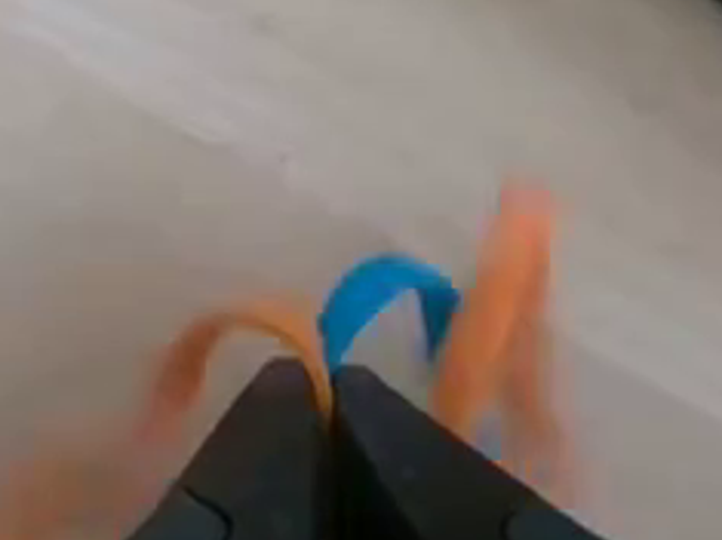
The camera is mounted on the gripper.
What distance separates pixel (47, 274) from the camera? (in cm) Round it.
Roughly 14 cm
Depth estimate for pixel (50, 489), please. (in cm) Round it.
Roughly 14 cm
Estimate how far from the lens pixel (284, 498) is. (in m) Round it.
Roughly 0.07 m
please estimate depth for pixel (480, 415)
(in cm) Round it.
Roughly 16 cm
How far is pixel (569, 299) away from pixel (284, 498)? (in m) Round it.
Roughly 0.10 m
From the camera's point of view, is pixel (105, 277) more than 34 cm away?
Nope
